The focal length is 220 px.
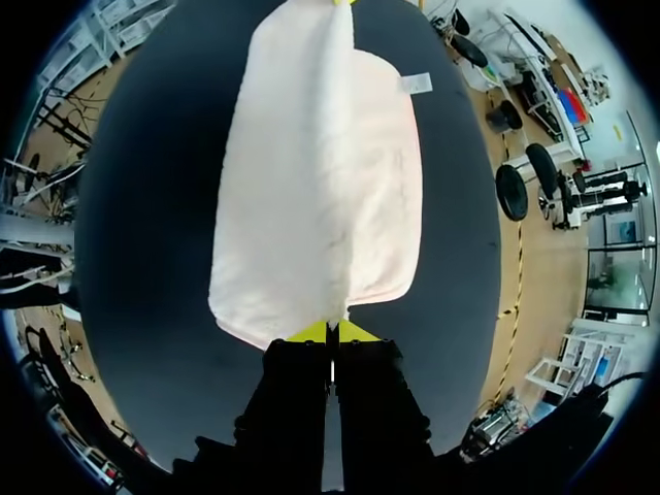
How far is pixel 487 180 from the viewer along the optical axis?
277 mm

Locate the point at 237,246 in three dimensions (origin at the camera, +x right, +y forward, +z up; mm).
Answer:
(-96, 200, -3)

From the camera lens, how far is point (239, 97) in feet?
0.668

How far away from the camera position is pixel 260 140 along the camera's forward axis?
8.17 inches

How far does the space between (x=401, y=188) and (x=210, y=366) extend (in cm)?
30.4

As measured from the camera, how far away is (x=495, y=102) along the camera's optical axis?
1.394 metres

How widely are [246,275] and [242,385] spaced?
134 mm

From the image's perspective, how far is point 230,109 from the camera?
0.669 ft

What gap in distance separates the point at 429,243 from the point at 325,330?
0.638ft

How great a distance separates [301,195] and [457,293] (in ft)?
0.764

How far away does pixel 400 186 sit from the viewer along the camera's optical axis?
9.39 inches

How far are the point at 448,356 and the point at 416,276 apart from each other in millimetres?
139

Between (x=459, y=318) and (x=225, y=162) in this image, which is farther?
(x=459, y=318)

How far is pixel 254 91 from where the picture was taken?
20.7 centimetres

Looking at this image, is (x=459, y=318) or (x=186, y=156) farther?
(x=459, y=318)

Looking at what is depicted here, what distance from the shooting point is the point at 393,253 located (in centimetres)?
23.2

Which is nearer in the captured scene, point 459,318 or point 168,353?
point 168,353

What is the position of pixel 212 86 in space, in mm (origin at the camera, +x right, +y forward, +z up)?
(-163, 199, 211)

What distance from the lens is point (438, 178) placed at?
0.255 metres

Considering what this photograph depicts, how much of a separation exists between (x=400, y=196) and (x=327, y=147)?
9.8 centimetres

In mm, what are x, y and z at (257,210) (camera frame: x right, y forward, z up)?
(-76, 203, 33)
